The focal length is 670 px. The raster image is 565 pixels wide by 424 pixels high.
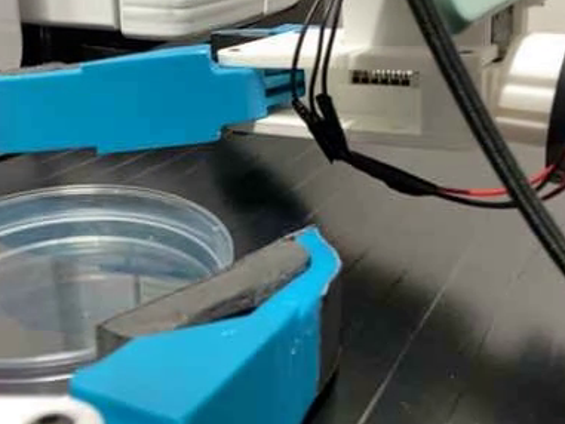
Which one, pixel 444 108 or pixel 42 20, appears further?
pixel 42 20

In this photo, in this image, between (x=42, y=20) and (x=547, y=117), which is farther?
(x=42, y=20)

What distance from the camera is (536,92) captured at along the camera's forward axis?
0.604 feet

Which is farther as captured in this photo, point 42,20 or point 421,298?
point 42,20

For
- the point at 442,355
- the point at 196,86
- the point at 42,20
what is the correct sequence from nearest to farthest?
the point at 442,355
the point at 196,86
the point at 42,20

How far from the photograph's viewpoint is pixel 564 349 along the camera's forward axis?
0.585 ft

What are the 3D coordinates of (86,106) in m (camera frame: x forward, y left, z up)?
(0.212, 0.063, 0.034)

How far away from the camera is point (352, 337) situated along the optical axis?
17.8 centimetres

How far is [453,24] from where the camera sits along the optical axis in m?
0.128

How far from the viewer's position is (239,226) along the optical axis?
0.234 metres

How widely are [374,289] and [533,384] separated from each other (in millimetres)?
52

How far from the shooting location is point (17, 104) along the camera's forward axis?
8.31 inches

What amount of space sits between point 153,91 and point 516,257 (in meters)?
0.131

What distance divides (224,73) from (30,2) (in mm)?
195

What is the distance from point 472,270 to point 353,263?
0.123ft

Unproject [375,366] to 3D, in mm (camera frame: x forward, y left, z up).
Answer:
(167, -23, -38)

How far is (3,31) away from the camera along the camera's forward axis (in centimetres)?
32.4

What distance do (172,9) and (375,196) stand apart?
6.16 inches

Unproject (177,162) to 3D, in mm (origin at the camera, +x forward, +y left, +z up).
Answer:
(288, 46, 22)

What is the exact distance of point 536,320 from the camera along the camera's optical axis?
0.190m

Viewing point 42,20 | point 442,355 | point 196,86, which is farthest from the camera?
point 42,20

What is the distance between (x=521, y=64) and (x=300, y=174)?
0.377 ft

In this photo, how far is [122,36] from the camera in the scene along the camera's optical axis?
364 millimetres
